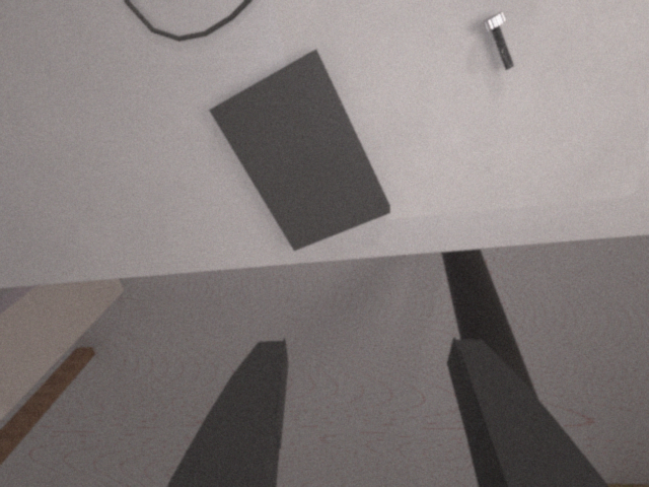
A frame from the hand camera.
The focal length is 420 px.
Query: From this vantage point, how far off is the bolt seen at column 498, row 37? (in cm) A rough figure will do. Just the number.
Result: 34
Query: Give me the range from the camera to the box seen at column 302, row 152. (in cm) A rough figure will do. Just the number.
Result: 41
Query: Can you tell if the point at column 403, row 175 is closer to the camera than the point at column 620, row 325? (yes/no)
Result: yes
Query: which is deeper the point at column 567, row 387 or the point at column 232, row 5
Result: point at column 567, row 387
